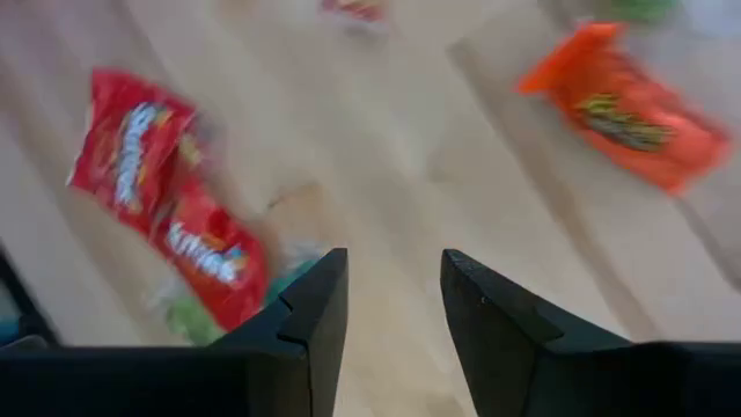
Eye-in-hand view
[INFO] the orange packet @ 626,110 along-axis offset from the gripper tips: 51 millimeters
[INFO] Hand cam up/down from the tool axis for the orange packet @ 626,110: up
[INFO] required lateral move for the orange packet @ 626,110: right
